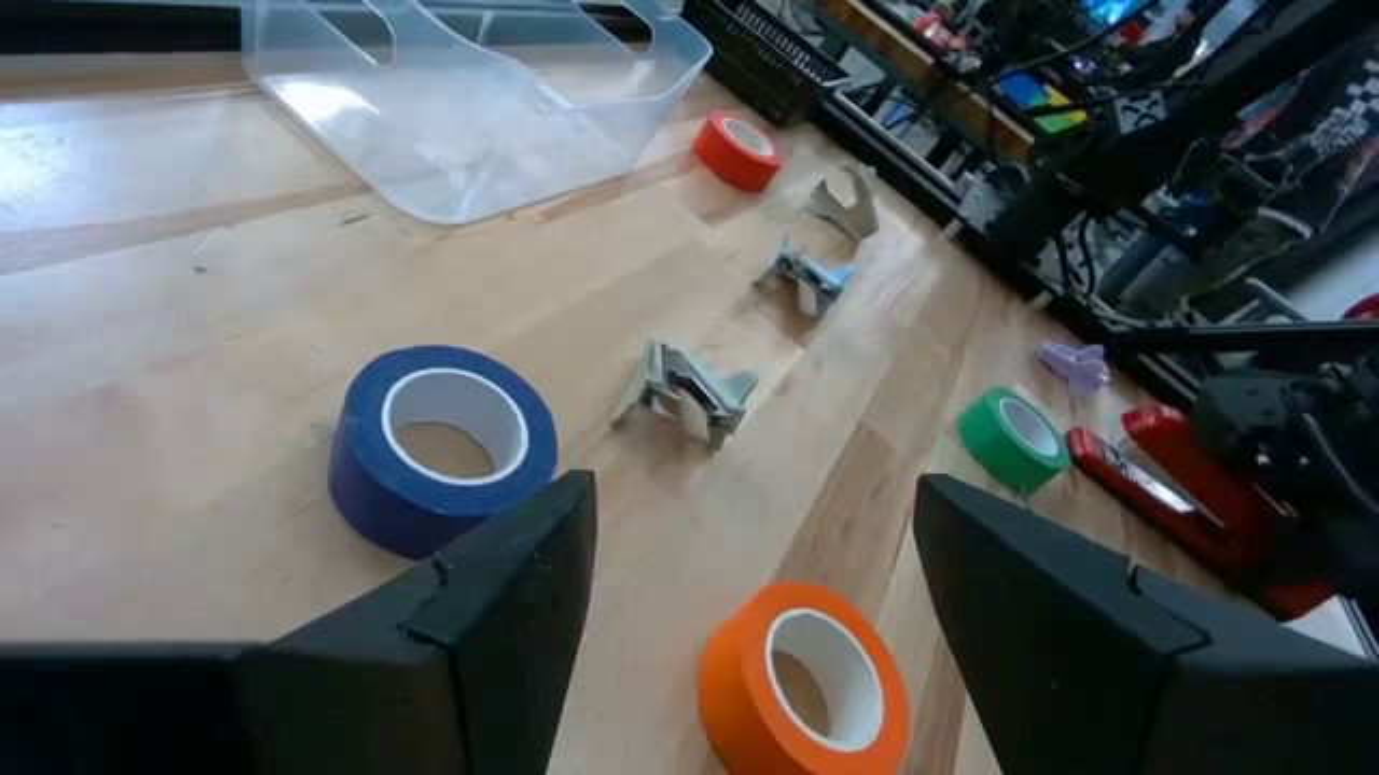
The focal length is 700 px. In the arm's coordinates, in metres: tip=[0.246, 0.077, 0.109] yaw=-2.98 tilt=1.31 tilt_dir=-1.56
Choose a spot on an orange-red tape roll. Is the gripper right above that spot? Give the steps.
Orange-red tape roll: at (802, 679)
Going straight down, the gripper lands: below the picture
Error right in the picture ≈ 0.091 m
Error up in the picture ≈ 0.052 m
Picture right, in the arm's axes = (cos(yaw), sin(yaw)) = (cos(-2.98), sin(-2.98)) = (-0.987, -0.161)
Picture up, in the arm's axes = (-sin(yaw), cos(yaw)) = (0.161, -0.987)
Move = error right × picture right + error up × picture up = 0.091 × (-0.987, -0.161) + 0.052 × (0.161, -0.987) = (-0.081, -0.066) m
New position = tip + move = (0.246, 0.077) + (-0.081, -0.066) = (0.165, 0.011) m
Length of the move = √((-0.081)² + (-0.066)²) = 0.104 m
Lined up (within 0.02 m)? 0.104 ≥ 0.02, so no
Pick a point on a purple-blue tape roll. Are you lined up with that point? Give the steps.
Purple-blue tape roll: at (442, 442)
Going straight down, the gripper lands: below the picture
Error right in the picture ≈ -0.047 m
Error up in the picture ≈ 0.094 m
Picture right, in the arm's axes = (cos(yaw), sin(yaw)) = (cos(-2.98), sin(-2.98)) = (-0.987, -0.161)
Picture up, in the arm's axes = (-sin(yaw), cos(yaw)) = (0.161, -0.987)
Move = error right × picture right + error up × picture up = -0.047 × (-0.987, -0.161) + 0.094 × (0.161, -0.987) = (0.062, -0.085) m
New position = tip + move = (0.246, 0.077) + (0.062, -0.085) = (0.308, -0.008) m
Length of the move = √(0.062² + (-0.085)²) = 0.105 m
Lined up (within 0.02 m)? 0.105 ≥ 0.02, so no
